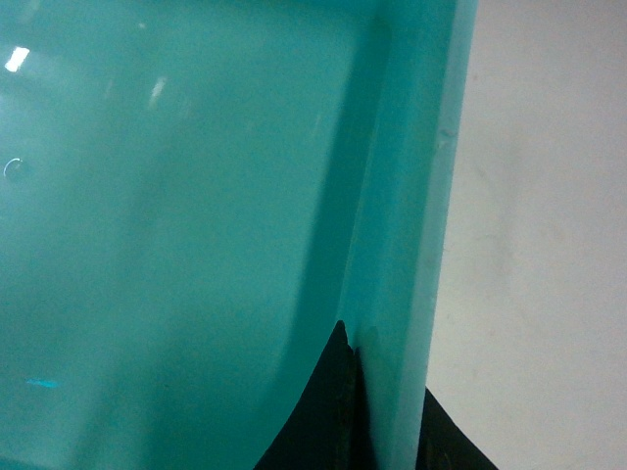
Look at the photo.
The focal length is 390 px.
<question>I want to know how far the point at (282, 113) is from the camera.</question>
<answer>~18.3 centimetres</answer>
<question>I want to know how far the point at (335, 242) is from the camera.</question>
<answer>~16.6 centimetres</answer>
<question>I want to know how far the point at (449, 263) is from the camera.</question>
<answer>~17.0 centimetres</answer>
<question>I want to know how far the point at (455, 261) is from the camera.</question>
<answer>~17.0 centimetres</answer>
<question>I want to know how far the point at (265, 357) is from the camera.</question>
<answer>~16.2 centimetres</answer>
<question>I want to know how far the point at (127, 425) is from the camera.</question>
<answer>~15.8 centimetres</answer>
